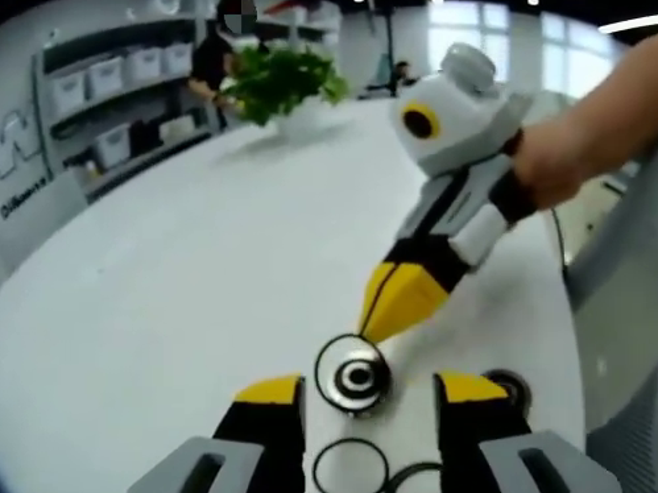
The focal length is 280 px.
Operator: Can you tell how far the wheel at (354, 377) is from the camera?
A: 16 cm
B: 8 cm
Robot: A
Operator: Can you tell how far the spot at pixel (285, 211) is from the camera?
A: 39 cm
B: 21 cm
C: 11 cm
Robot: A
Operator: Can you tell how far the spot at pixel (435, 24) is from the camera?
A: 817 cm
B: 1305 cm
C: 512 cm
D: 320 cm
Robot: D
